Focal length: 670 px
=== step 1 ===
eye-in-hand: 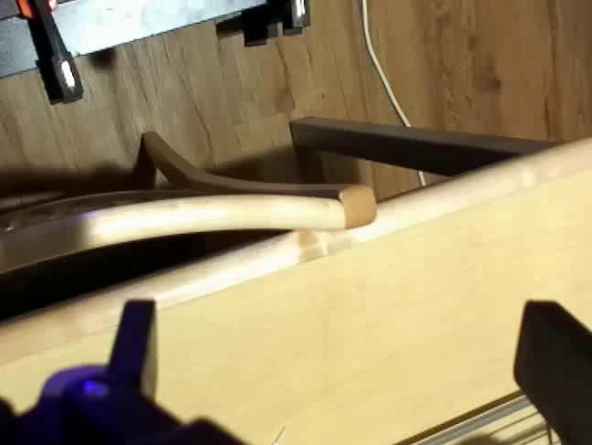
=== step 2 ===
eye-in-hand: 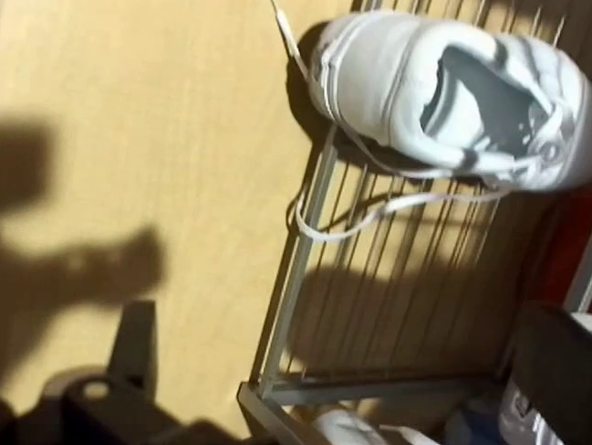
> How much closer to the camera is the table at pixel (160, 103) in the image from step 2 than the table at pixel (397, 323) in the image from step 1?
0.28 metres
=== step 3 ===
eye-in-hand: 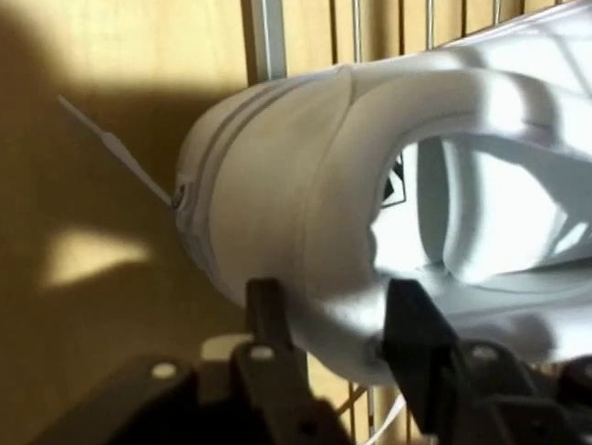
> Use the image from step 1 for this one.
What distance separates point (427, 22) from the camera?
1.51 metres
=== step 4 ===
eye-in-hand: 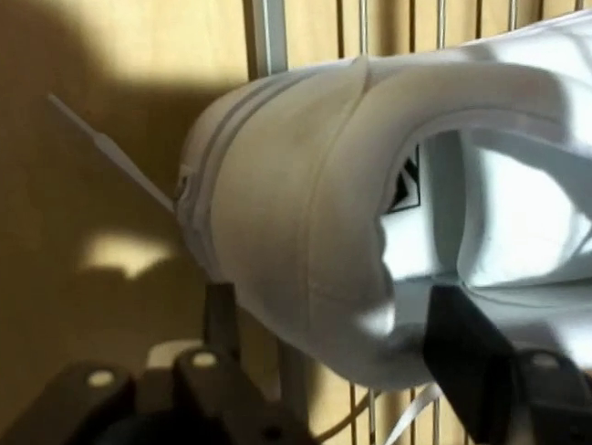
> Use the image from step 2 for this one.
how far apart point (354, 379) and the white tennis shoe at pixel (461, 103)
0.27 metres
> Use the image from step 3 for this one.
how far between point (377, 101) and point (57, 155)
0.12 metres
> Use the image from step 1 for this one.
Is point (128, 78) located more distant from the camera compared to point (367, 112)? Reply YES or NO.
NO
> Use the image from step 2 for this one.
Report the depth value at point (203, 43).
0.42 metres
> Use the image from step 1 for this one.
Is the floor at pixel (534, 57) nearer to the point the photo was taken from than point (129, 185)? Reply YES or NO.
NO
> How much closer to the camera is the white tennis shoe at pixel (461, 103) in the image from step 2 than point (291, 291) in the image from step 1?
0.20 metres
